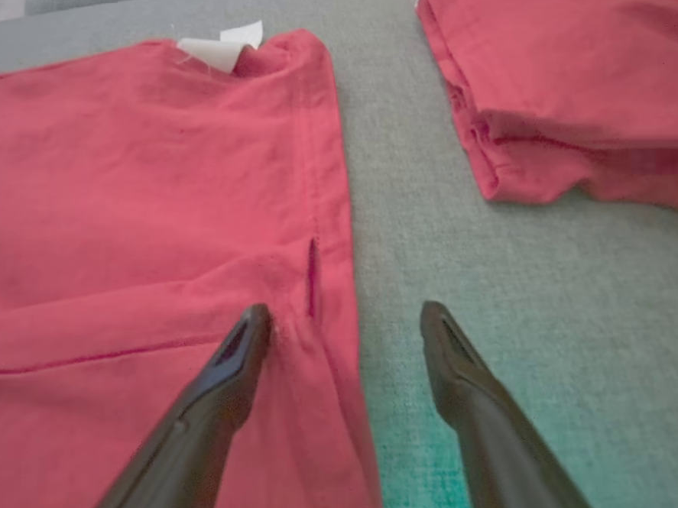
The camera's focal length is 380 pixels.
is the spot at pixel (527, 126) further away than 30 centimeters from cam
no

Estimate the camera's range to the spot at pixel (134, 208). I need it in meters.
Its depth is about 0.139 meters.

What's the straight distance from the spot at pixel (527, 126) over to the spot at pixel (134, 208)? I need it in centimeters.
~14.4 centimeters

